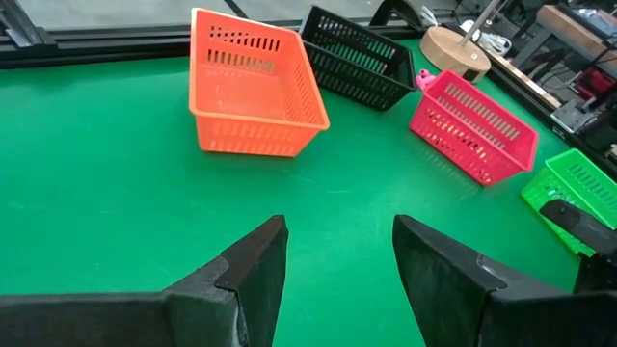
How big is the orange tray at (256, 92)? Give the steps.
Real span: about 11.6 cm
Opposite edges: (189, 79), (317, 87)
Span in pixels = sqrt((317 - 189)^2 + (87 - 79)^2) = 128 px
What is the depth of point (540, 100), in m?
0.62
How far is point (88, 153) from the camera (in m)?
0.24
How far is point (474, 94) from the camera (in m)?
0.44
